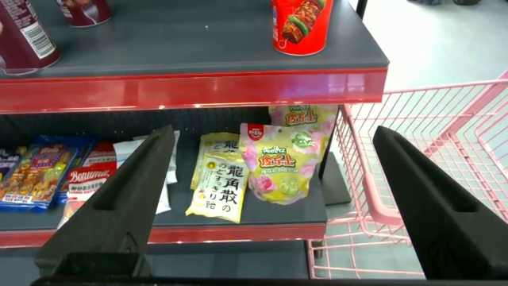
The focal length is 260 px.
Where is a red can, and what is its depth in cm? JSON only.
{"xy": [300, 16], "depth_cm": 27.7}
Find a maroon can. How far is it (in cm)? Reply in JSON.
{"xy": [87, 13], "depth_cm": 38.0}
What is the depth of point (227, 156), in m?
0.707
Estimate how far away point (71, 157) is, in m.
0.722
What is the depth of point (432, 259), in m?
0.084
